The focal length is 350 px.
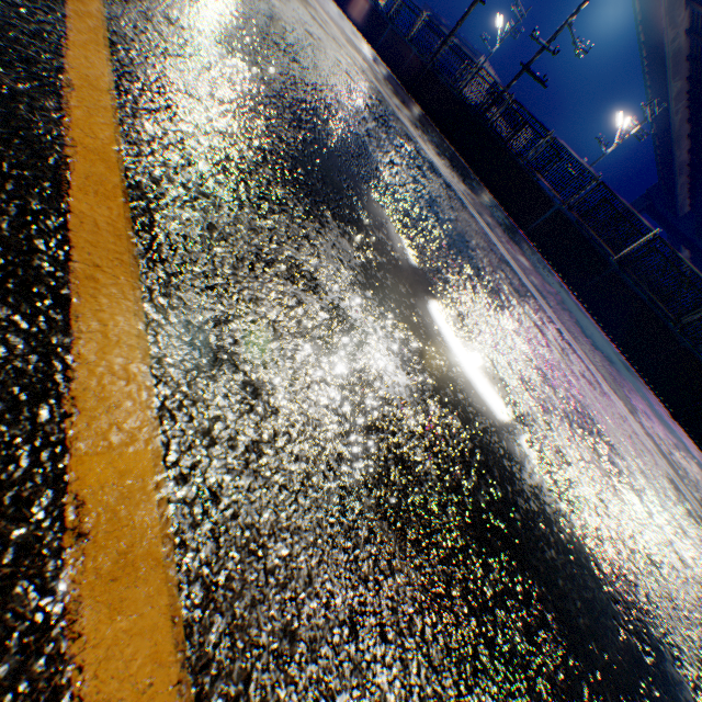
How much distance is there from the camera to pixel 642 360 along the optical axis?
394 inches

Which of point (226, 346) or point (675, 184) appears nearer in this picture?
point (226, 346)

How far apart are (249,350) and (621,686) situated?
171cm

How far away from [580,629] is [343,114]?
4.42 metres

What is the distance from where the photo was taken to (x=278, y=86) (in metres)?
2.71

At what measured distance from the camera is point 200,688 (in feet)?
1.75

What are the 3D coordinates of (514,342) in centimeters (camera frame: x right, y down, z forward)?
(139, -7, 297)

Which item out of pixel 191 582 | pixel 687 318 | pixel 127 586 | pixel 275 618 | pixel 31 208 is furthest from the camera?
pixel 687 318

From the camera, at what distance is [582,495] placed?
2.00 meters

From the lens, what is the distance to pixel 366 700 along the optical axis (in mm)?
672

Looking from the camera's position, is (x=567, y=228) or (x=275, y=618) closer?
(x=275, y=618)

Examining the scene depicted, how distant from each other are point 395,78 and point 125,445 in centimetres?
2150

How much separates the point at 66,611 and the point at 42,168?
0.98 m

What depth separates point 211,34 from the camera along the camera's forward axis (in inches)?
93.0

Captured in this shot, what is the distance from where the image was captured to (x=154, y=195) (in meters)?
1.09

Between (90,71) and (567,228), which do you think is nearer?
(90,71)

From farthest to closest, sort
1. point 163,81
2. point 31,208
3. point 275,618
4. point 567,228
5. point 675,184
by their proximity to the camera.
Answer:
1. point 675,184
2. point 567,228
3. point 163,81
4. point 31,208
5. point 275,618

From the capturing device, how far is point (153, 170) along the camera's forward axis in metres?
1.16

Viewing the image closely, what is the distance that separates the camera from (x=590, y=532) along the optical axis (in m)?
1.78

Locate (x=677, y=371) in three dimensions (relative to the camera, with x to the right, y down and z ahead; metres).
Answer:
(8.82, 0.55, 9.48)

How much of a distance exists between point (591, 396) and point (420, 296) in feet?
9.53

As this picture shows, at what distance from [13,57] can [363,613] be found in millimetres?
1784

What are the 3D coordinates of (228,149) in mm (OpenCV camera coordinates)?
(-553, -909, 1586)
